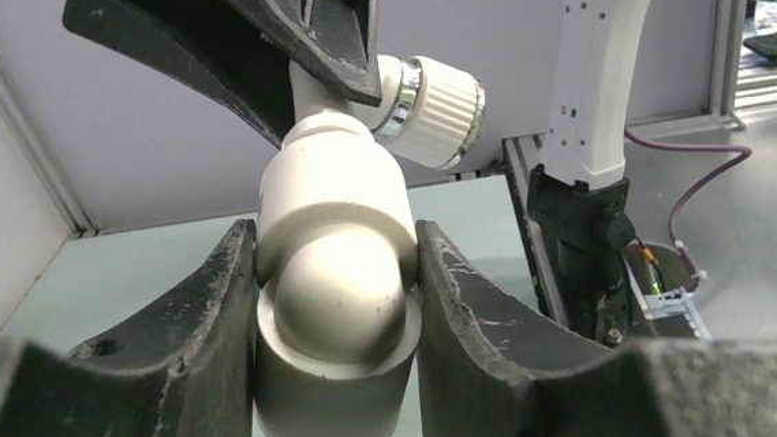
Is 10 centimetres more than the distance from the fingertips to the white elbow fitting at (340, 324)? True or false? true
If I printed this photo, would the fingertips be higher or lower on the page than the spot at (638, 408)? higher
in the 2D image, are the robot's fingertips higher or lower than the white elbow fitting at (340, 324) higher
